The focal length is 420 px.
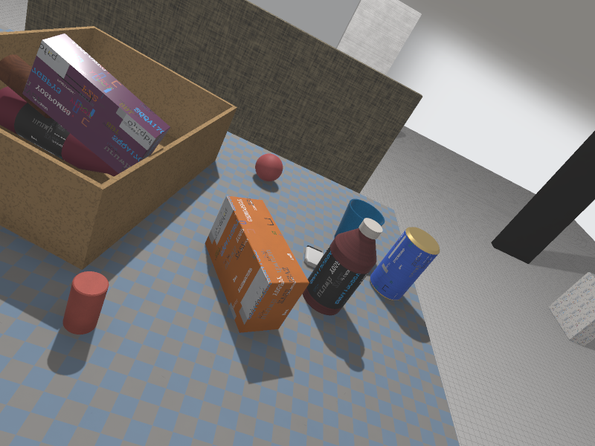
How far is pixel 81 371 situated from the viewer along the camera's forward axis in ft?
1.311

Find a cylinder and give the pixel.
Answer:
[85, 302]

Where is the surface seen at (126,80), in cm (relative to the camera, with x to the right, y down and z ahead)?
(-32.4, -27.1, 79.3)

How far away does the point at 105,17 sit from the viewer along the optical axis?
1.161 metres

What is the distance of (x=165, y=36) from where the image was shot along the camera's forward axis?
118.0 cm

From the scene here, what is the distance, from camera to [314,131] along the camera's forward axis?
4.283 feet

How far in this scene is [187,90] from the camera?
2.542 feet

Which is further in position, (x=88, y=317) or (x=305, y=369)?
(x=305, y=369)

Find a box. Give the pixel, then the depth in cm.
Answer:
(92, 104), 51.1 cm

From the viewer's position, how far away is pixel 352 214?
75.6 centimetres

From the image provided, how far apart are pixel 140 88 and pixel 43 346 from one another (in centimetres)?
54.6

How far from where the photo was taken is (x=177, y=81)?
77.1 centimetres

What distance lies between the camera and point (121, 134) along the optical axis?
525 mm

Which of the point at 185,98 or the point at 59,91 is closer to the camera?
the point at 59,91

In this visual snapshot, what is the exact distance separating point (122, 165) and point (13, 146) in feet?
0.452

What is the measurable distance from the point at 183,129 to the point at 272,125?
1.721ft

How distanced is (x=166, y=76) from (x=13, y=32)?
0.239 m

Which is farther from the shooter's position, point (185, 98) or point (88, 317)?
point (185, 98)

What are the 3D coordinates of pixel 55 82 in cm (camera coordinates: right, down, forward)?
(-29.5, -17.1, 50.8)

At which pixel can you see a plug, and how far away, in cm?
(312, 256), 71.0 cm
